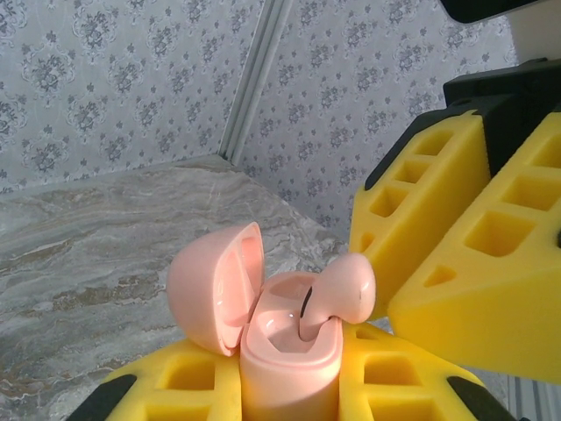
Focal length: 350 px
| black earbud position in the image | No black earbud visible |
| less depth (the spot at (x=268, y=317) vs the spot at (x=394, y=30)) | The spot at (x=268, y=317) |
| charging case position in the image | (x=289, y=368) |
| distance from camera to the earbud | 7.1 cm |
